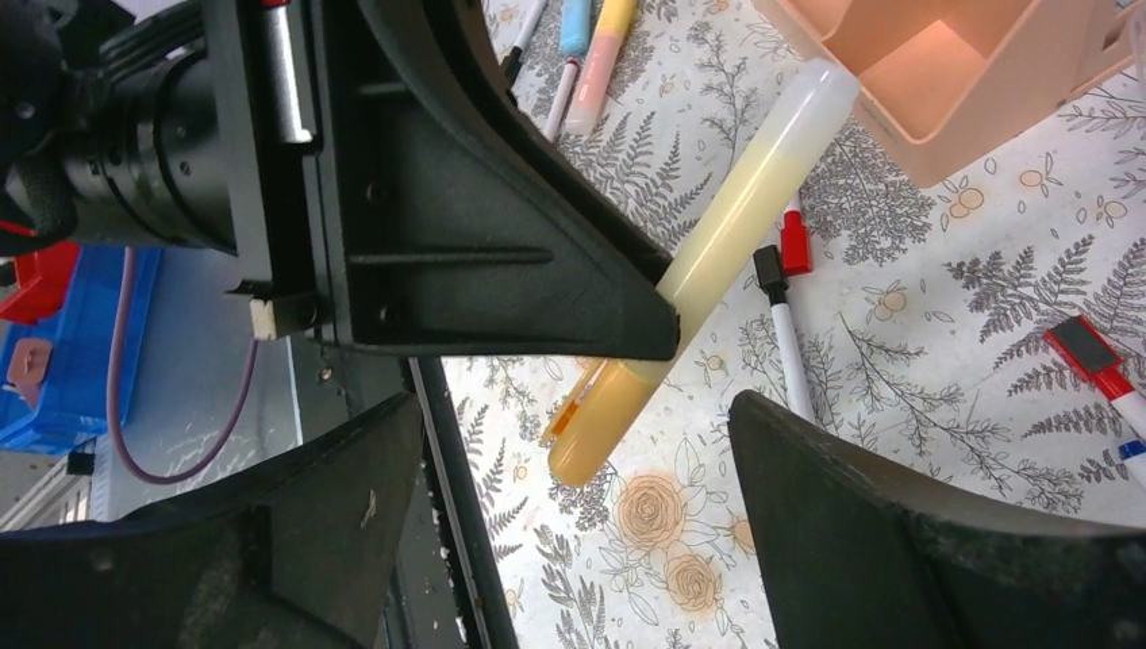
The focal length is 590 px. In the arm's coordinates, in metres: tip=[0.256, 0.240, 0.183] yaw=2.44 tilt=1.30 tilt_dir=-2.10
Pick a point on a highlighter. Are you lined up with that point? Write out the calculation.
Highlighter: pixel (618, 384)
Going straight down, the gripper lands at: (579, 404)
Offset right in the image ~ 0.012 m
Offset up in the image ~ 0.003 m
Image right, in the arm's axes = (cos(yaw), sin(yaw)) = (cos(2.44), sin(2.44)) = (-0.764, 0.645)
Image up, in the arm's axes = (-sin(yaw), cos(yaw)) = (-0.645, -0.764)
Move = offset right * image right + offset up * image up = 0.012 * (-0.764, 0.645) + 0.003 * (-0.645, -0.764) = (-0.011, 0.005) m
New position = tip + move = (0.256, 0.240) + (-0.011, 0.005) = (0.245, 0.245) m
Distance to move = sqrt((-0.011)**2 + 0.005**2) = 0.012 m
Lined up (within 0.02 m)? 0.012 < 0.02, so yes
